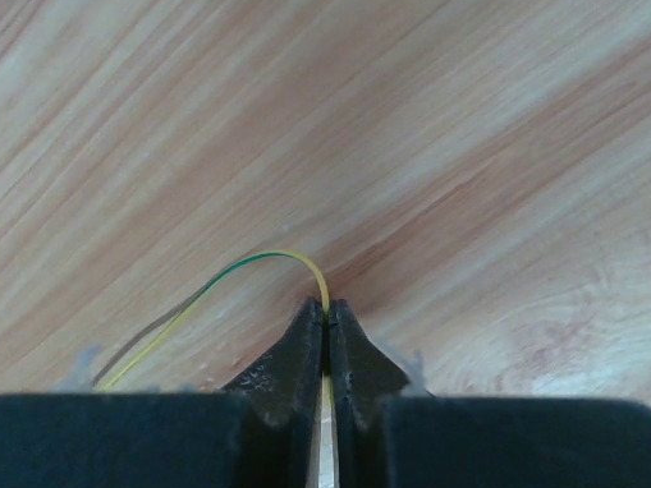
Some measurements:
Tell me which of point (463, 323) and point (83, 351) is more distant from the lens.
point (83, 351)
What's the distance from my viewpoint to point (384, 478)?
0.033m
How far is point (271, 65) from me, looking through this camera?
0.145m
